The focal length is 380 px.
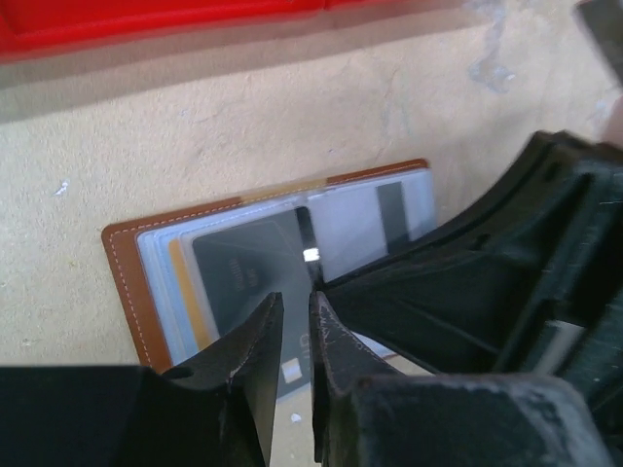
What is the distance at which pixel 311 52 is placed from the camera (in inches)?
7.08

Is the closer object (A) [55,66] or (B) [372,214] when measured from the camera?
(A) [55,66]

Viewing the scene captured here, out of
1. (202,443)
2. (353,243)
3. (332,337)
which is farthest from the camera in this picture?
(353,243)

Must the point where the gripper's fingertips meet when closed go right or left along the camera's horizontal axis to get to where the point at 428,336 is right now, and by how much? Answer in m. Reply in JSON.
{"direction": "right", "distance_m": 0.057}

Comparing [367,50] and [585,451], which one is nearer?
[585,451]

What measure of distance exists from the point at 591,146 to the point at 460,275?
0.064 m

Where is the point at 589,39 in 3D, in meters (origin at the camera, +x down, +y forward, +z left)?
(-0.138, 0.262, -0.191)

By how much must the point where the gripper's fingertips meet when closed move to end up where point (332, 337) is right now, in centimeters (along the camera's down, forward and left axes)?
(0.1, -5.2, -1.2)

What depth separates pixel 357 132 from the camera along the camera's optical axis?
0.640ft

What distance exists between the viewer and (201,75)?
0.527 feet

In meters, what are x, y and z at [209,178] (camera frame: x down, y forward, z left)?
(-0.026, 0.167, 0.047)

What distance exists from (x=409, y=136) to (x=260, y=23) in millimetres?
95

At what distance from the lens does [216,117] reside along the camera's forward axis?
0.542ft

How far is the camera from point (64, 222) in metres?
0.146

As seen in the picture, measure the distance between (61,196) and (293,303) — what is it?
10.5cm

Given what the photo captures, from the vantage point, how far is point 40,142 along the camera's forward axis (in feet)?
0.459

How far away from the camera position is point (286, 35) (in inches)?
6.85

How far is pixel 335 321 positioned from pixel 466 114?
6.80 inches

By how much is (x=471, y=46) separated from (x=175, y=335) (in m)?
0.224

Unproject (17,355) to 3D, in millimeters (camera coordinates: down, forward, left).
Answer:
(46, 144, 115)

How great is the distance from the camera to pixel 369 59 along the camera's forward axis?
0.633 ft

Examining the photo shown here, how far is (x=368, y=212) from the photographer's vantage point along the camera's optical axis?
0.616 ft

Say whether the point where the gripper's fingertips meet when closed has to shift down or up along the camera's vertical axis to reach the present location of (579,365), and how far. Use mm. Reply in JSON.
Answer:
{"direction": "down", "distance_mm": 19}

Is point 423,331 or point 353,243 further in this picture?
point 353,243

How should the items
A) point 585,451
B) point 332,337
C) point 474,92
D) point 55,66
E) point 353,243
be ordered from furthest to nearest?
point 474,92 → point 353,243 → point 55,66 → point 332,337 → point 585,451

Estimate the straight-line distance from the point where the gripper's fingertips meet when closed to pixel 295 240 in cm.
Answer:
3.7

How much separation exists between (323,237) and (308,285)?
0.079 feet
